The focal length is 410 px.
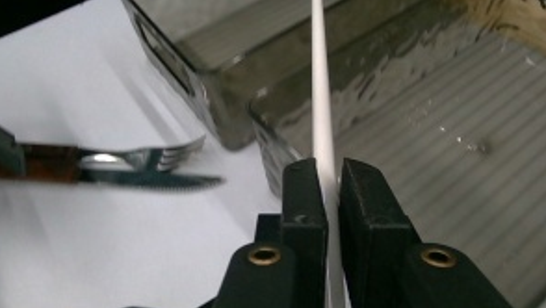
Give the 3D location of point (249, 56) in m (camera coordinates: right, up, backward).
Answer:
(-0.013, 0.057, -0.237)

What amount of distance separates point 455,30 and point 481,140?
8.8 centimetres

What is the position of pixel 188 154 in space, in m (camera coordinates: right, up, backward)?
(-0.060, -0.001, -0.291)

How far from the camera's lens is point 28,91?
36.3 cm

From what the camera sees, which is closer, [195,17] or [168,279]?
[168,279]

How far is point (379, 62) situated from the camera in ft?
0.858

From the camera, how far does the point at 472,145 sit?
0.266 metres

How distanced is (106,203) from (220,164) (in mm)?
81

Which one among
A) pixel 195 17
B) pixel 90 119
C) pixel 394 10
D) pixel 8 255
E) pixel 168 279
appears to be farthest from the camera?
pixel 195 17

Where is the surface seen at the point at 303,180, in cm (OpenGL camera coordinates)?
(0.7, -0.6, -8.9)

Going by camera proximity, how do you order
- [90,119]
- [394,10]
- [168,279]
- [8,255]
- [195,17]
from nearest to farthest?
[168,279]
[8,255]
[394,10]
[90,119]
[195,17]

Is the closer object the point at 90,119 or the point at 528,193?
the point at 528,193

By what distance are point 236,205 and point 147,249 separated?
0.061 metres

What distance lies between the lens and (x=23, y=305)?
24.2 centimetres

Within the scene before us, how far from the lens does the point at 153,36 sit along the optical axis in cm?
28.2

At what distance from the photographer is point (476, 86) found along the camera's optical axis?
11.75 inches

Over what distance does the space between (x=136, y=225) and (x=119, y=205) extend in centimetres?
2.3

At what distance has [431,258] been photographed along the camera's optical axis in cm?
6.7

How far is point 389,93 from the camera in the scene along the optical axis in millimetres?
295

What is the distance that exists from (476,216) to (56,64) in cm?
37.5

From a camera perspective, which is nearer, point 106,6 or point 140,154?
point 140,154

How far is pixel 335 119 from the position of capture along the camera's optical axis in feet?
0.898

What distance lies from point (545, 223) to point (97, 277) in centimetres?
26.7
